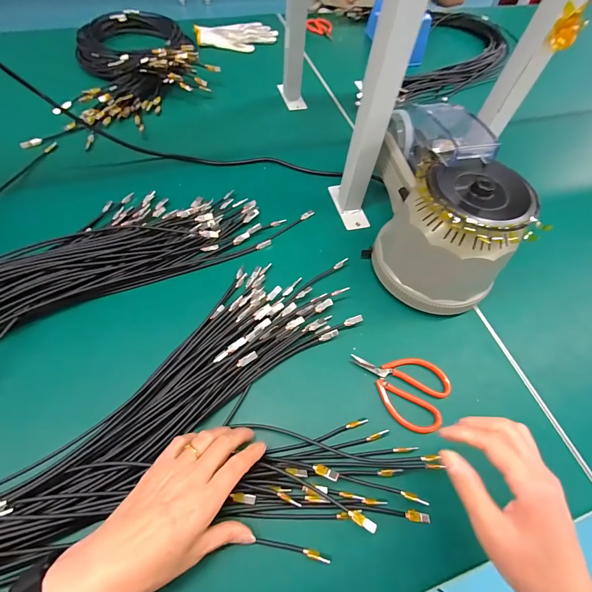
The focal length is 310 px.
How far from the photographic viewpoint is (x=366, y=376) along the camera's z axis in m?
0.37

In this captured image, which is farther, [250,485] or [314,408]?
[314,408]

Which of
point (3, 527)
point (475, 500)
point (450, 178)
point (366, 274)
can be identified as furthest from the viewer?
point (366, 274)

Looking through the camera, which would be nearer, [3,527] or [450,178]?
[3,527]

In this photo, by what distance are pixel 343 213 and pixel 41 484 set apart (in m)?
0.48

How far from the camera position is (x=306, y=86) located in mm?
690

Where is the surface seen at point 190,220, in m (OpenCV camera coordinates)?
(-0.151, -0.107, 0.447)

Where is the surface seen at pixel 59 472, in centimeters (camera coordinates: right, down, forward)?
(-21.4, 16.0, 28.4)

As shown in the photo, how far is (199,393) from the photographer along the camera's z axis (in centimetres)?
33.3

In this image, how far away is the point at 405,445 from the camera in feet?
1.07

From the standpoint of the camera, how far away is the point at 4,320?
0.36 metres

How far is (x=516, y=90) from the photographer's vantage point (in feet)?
1.29

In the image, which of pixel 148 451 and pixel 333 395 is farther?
pixel 333 395

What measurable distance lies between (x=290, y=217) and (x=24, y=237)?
0.39 metres

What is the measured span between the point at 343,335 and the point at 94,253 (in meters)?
0.35

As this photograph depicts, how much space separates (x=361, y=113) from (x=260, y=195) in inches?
7.86

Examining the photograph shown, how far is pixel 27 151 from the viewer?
54.4 cm

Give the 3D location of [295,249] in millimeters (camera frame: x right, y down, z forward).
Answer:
(0, -67, 459)

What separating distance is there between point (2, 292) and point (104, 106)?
42.5 cm

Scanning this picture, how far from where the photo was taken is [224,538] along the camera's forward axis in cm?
26.5

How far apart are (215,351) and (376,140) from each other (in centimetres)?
32.7

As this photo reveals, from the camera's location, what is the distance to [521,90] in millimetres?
391

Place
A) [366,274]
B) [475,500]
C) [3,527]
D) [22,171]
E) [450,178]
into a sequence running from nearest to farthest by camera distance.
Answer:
[475,500] < [3,527] < [450,178] < [366,274] < [22,171]
